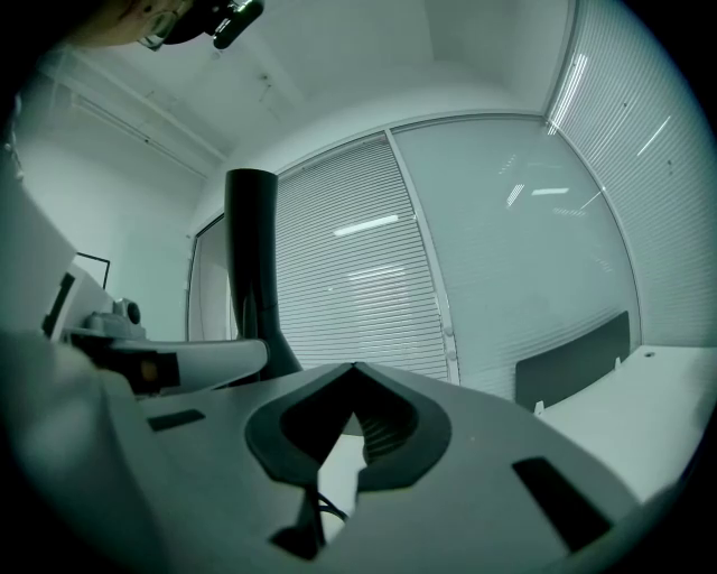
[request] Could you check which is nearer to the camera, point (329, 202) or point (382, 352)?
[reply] point (382, 352)
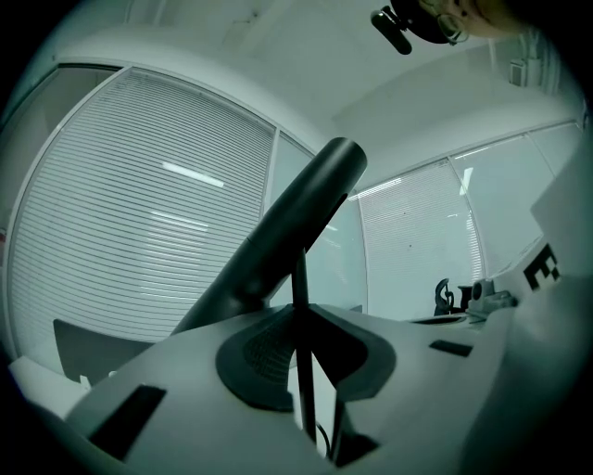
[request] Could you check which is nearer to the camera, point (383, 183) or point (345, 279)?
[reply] point (345, 279)
